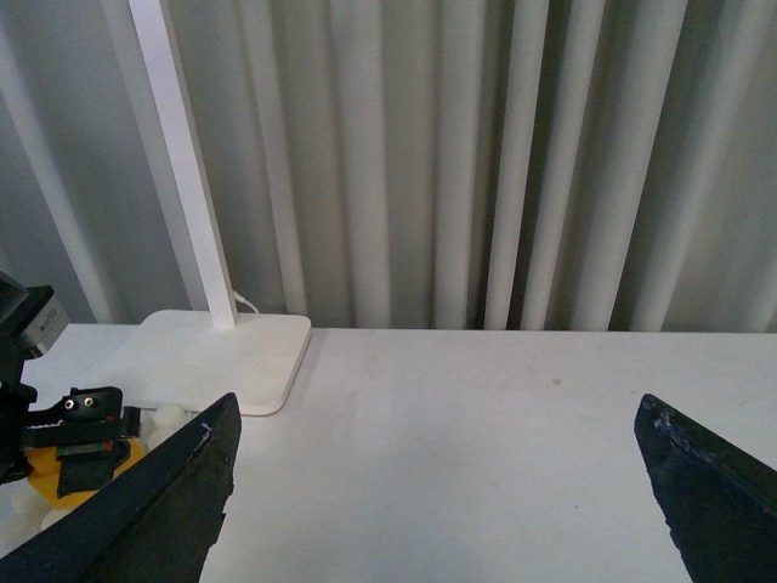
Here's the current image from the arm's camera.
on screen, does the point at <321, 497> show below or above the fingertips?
In the 2D image, the point at <321, 497> is below the fingertips.
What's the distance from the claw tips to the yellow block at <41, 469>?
The gap from the gripper tips to the yellow block at <41, 469> is around 29.0 cm.
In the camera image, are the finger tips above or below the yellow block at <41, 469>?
In the camera image, the finger tips are above the yellow block at <41, 469>.
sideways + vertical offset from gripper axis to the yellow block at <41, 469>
Aligning the claw with the yellow block at <41, 469> in gripper coordinates takes 21.3 cm left and 15.9 cm down.
